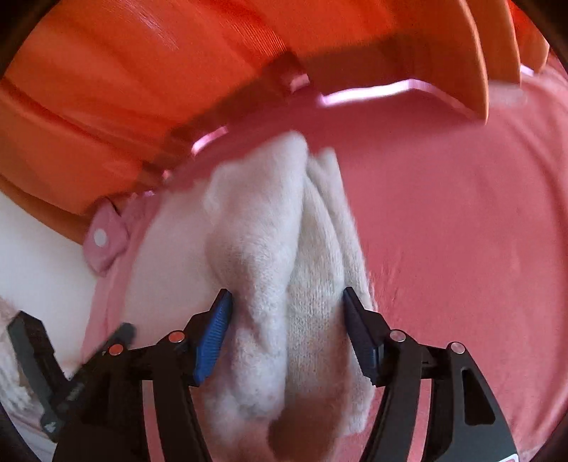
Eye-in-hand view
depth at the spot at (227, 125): 34.3 centimeters
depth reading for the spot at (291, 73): 28.3 centimeters
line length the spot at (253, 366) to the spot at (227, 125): 37.3 centimeters
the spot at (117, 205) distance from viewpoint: 43.6 centimeters
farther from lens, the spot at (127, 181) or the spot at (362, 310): The spot at (127, 181)
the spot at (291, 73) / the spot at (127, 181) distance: 39.6 centimeters
